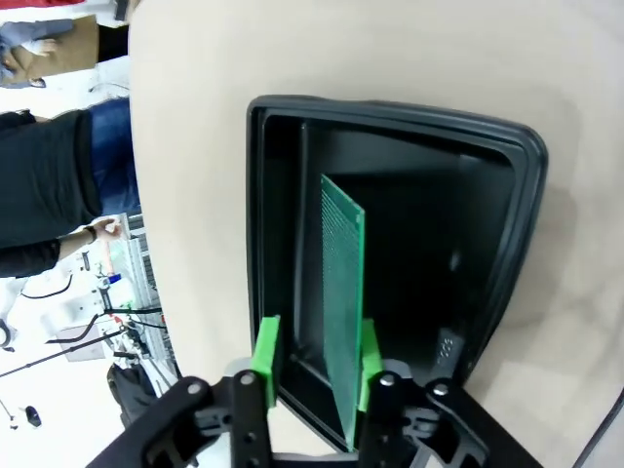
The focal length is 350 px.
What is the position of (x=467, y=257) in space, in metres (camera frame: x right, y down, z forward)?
(0.062, 0.006, 0.130)

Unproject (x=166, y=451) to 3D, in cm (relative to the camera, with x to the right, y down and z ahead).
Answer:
(-4.0, 5.8, 7.8)

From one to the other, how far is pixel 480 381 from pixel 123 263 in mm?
1631

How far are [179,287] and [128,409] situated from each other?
4.592 ft

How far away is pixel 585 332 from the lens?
100 mm

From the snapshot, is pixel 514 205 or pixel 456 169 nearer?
pixel 514 205

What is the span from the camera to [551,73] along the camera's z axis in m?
0.089

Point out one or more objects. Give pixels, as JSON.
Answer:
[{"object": "BCB", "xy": [343, 283]}]

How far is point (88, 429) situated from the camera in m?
2.111

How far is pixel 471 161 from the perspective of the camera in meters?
0.120

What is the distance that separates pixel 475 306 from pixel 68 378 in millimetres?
2971

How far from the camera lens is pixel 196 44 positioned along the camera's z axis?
251 millimetres

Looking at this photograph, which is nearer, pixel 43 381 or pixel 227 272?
pixel 227 272

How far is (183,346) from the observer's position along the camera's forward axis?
19.00 inches

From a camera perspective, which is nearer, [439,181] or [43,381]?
[439,181]

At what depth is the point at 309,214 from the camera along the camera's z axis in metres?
0.197

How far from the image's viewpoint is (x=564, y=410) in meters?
0.110

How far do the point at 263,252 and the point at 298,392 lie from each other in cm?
10.0
